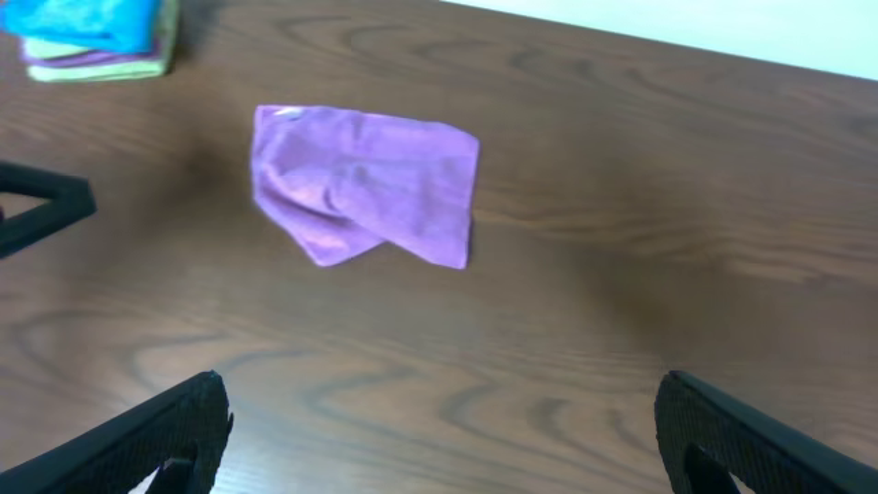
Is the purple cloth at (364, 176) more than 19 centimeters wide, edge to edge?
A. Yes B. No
A

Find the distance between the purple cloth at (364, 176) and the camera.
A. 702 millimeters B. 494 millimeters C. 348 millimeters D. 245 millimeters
B

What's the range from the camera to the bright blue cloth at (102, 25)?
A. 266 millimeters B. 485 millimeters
B

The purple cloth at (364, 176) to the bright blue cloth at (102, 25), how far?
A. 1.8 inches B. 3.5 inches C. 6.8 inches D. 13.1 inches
D

